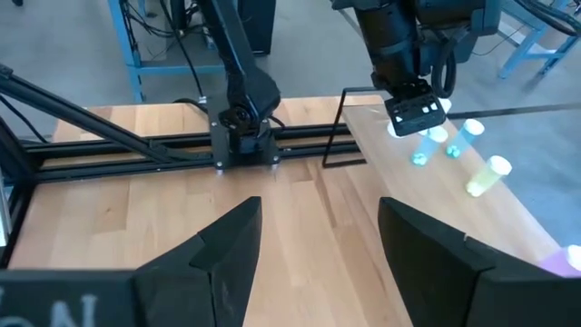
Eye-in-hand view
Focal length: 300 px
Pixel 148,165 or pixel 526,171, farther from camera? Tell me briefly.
Between pixel 148,165 and pixel 526,171, the greater distance from the camera belongs to pixel 526,171.

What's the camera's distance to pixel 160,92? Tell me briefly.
The distance from the camera to pixel 160,92 is 1.93 metres.

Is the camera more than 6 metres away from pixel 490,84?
No.

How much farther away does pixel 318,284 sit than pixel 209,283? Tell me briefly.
The front-to-back separation from pixel 209,283 back to pixel 318,284 is 0.39 metres.

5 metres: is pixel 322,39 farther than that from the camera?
No.

